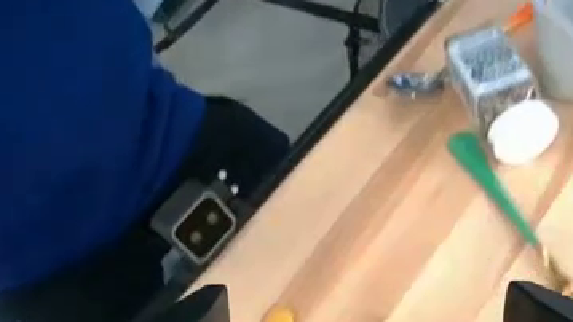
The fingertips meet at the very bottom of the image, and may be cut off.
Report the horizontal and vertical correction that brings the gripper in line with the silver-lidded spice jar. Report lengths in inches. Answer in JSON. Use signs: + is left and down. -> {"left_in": -4.0, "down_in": -1.0}
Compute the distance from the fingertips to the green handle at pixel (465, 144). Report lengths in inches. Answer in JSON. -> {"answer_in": 11.9}
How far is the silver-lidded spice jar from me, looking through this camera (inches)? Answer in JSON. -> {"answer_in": 14.4}
